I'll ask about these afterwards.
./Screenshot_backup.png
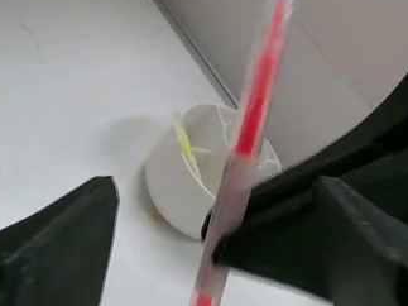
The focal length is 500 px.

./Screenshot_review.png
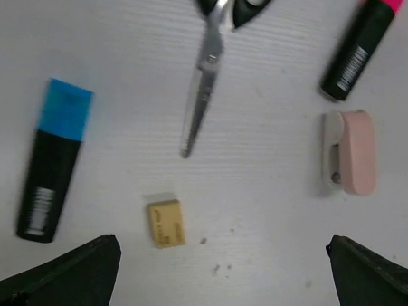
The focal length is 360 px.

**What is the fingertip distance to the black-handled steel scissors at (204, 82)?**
Around 142 mm.

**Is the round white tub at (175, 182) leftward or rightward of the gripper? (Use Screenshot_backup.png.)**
Left.

